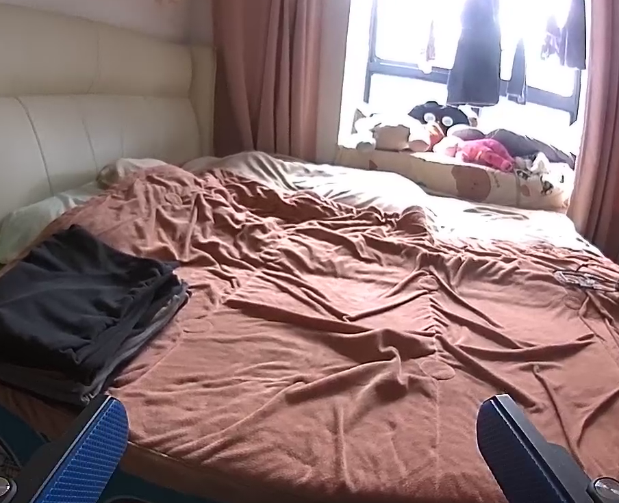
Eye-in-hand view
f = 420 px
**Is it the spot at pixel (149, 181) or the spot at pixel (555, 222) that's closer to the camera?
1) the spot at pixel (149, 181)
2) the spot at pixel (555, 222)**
1

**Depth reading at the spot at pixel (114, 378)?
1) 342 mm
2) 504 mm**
2

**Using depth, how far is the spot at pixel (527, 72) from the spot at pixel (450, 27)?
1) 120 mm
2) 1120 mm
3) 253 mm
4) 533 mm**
4

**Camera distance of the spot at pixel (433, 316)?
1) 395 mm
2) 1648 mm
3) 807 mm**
3

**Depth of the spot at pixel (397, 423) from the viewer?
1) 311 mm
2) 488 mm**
2

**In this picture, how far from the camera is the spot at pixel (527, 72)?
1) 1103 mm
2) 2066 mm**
2

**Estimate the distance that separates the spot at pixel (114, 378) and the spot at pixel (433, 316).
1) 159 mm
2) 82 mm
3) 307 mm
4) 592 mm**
4

